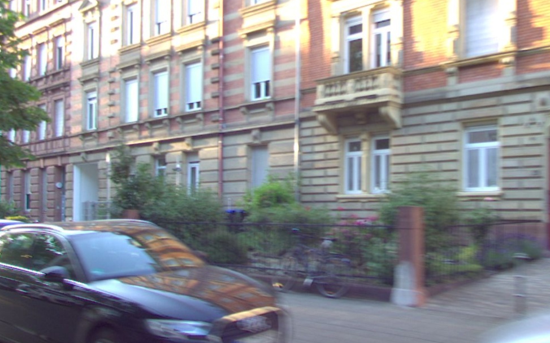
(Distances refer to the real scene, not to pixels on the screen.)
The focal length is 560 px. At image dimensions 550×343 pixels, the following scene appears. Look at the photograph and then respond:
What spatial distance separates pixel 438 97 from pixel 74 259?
41.9ft

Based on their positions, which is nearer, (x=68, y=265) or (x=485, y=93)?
(x=68, y=265)

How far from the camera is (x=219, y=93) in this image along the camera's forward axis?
22.0m

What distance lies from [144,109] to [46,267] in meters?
19.8

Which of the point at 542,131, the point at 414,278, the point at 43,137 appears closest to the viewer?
the point at 414,278

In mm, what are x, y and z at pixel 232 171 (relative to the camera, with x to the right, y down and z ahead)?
(-1619, 25, 21253)

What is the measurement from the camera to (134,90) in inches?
1019

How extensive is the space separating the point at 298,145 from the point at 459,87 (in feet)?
18.9

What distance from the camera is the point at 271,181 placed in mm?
18666

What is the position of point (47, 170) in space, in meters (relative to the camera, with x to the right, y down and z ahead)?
(-12.42, -0.04, 30.91)

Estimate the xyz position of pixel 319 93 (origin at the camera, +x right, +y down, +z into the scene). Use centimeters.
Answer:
(138, -234, 1773)

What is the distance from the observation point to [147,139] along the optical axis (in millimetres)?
24640

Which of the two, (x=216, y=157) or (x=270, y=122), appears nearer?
(x=270, y=122)

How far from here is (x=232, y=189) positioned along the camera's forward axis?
21.2 m

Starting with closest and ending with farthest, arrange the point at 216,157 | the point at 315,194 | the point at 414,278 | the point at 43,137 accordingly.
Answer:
1. the point at 414,278
2. the point at 315,194
3. the point at 216,157
4. the point at 43,137

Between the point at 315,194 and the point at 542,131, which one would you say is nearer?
the point at 542,131

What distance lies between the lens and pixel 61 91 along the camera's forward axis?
98.6 ft

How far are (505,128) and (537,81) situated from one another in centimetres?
132

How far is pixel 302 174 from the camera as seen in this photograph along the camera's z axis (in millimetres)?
18992

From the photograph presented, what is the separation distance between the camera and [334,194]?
18.1m

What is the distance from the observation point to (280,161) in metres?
19.7

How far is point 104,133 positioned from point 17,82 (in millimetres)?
9964

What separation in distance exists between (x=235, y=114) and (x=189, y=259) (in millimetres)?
15726
